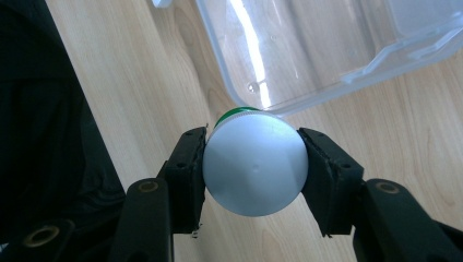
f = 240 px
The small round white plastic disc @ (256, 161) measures 0.038 m across.
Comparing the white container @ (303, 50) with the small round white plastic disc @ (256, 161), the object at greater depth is the white container.
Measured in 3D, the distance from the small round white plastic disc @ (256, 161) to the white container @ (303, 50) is 0.223 m.
